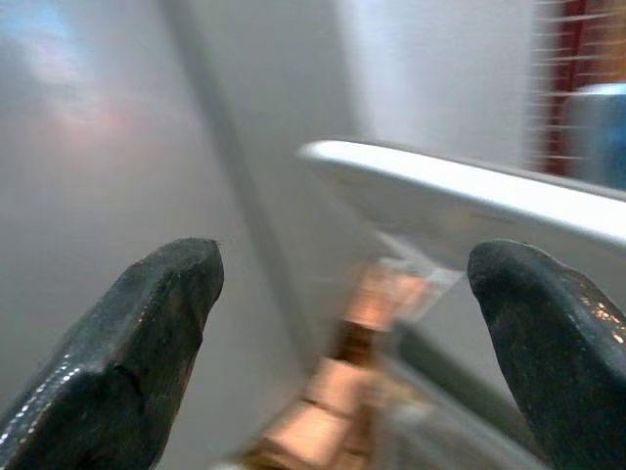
> Please report the distance between the lens and the spot at column 147, row 364. Roughly is fine. Reply in plain English.
Looks like 0.06m.
> Work out how far the spot at column 155, row 339 is from the spot at column 544, row 384. Roughly is fine. Reply in plain English.
That's roughly 0.07m.
> Could you estimate how far the spot at column 153, row 432 is from the camera? Roughly is fine. Reply in plain English.
Estimated at 0.07m.
> Tell me the distance from the viewpoint to the spot at column 155, row 339. Roughly is fine. Reply in plain English.
0.07m or so.
> Need to know the nearer one: the spot at column 585, row 439 or the spot at column 176, row 254. Reply in plain English.
That would be the spot at column 585, row 439.
> The spot at column 585, row 439 is how far from the spot at column 153, row 432? Roughly is fine. Reply in plain English.
The distance is about 0.07m.
